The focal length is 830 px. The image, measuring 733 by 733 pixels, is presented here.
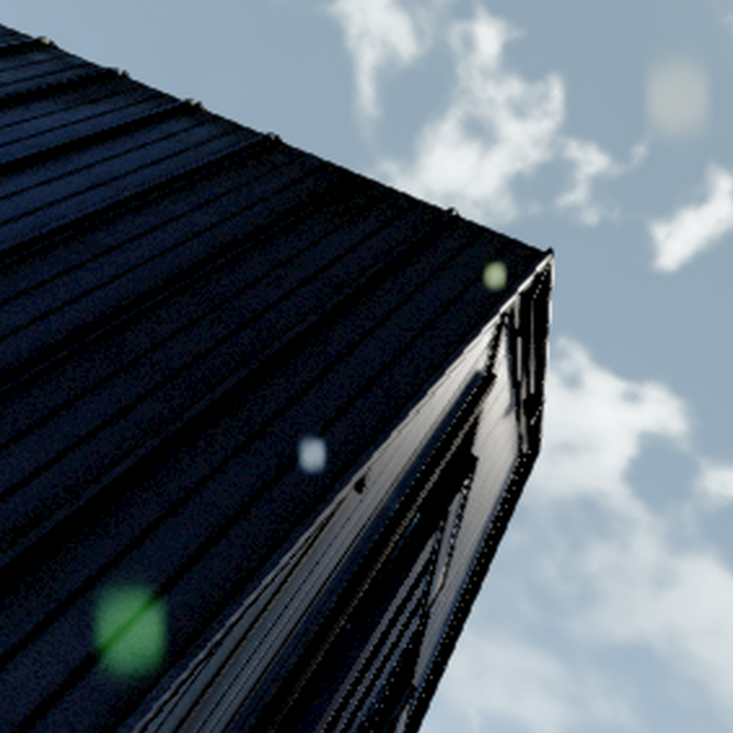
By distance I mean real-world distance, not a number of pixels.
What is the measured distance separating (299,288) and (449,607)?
15824 millimetres

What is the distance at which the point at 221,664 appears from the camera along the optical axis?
706 centimetres

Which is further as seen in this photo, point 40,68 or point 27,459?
point 40,68

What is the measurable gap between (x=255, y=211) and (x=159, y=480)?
4.63 meters

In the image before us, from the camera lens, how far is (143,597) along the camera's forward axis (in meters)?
5.72

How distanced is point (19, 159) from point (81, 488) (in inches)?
210

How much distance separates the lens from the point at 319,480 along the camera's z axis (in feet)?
22.4

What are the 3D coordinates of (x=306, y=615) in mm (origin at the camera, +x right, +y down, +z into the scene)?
(-634, 2647, 8930)

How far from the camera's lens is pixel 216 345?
8013 millimetres

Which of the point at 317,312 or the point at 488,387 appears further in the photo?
the point at 488,387

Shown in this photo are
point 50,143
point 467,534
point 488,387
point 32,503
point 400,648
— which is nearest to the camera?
point 32,503

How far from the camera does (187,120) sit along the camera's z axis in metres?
12.0

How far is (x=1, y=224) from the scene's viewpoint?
9.03 meters

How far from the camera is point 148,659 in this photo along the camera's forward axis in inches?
211

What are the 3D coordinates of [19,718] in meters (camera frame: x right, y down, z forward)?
(-2.00, 2.03, 4.96)

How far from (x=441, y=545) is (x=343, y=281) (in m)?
6.51

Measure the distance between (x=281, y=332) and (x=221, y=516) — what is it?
2.48m

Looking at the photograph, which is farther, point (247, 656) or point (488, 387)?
point (488, 387)

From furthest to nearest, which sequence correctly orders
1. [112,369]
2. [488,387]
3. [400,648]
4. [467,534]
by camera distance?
[467,534]
[400,648]
[488,387]
[112,369]

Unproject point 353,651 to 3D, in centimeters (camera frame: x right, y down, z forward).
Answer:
(-18, 393, 1154)

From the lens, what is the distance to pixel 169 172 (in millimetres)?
10653

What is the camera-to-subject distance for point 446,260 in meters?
10.1

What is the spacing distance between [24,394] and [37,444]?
0.61m
